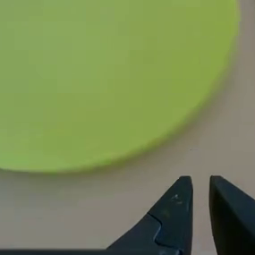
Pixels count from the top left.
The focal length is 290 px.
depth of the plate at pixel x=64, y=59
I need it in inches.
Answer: 8.7 in.
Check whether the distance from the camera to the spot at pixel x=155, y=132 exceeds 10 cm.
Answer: Yes.
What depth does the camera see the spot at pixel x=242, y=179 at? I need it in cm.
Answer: 18.7 cm.
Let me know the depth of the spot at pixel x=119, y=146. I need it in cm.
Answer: 18.2 cm.
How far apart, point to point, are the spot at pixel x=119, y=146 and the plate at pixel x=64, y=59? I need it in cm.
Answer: 8.1 cm.
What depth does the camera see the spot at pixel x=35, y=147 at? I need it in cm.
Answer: 18.6 cm.
